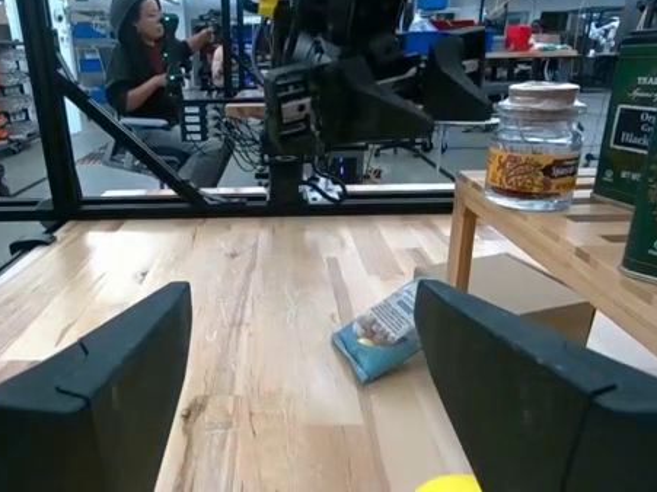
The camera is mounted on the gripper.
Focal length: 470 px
What is the longest measurement of the jar at (x=533, y=156)? Tell me briefly.
I'd guess 0.064 m.

At what distance from the camera does the jar at (x=533, y=156) appear? Tell me briefly.
Approximately 0.233 m.

